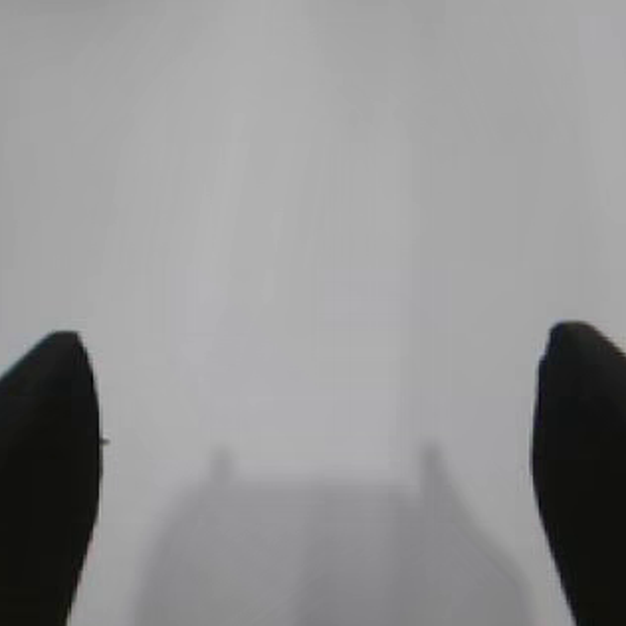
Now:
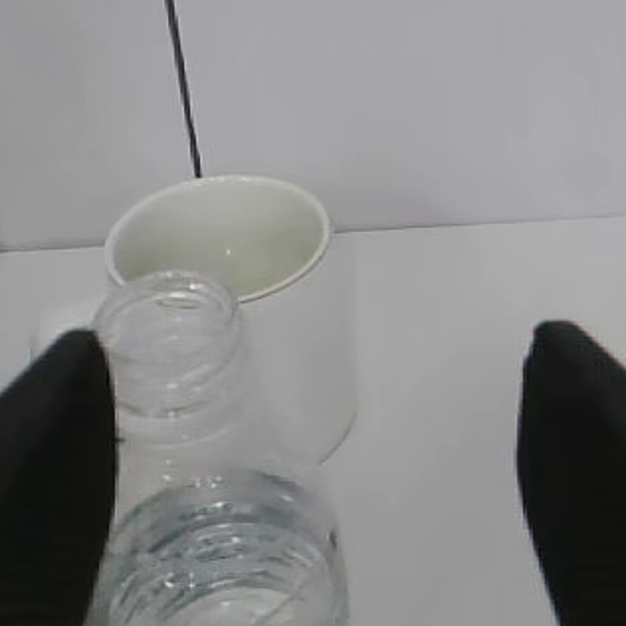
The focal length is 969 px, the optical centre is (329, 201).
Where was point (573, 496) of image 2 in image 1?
on the gripper
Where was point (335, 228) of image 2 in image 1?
out of view
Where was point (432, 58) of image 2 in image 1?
out of view
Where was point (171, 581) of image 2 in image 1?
out of view
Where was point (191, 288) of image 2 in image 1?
out of view
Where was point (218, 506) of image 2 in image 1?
out of view
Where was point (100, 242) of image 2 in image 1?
out of view
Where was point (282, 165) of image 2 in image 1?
out of view
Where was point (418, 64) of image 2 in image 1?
out of view
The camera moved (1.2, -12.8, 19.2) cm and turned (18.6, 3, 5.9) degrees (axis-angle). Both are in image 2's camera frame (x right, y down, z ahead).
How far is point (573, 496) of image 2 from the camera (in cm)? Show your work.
In image 1: it moves with the camera, so can't triangulate
Depth: about 10.0 cm
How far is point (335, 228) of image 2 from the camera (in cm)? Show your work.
In image 1: out of view, so can't triangulate
Depth: about 49.4 cm
